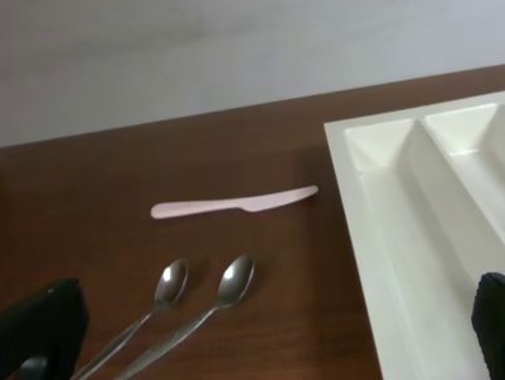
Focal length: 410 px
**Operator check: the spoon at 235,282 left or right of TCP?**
Left.

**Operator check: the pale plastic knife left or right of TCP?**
Left.

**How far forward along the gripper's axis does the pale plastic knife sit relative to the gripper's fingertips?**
0.277m.

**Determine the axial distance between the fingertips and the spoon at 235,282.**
0.167m.

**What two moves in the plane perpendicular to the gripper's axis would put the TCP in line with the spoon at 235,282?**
0.036m left; 0.155m down.

